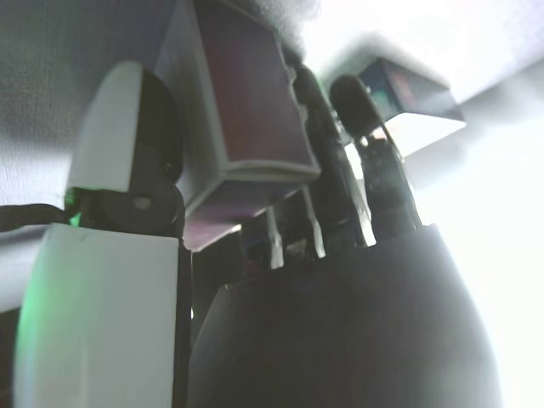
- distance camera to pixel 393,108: 18 cm.
